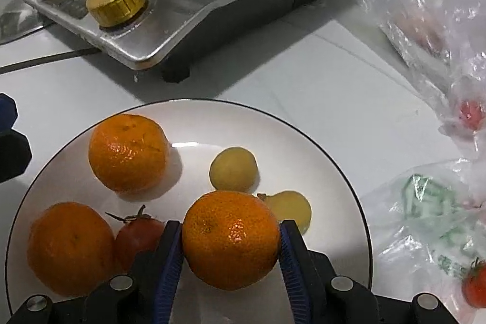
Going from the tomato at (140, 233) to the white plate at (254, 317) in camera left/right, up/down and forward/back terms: 5.1 cm to the right, 4.1 cm down and 0.1 cm back.
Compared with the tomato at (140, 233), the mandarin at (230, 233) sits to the right in the photo.
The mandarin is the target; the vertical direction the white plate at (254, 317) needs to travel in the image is up.
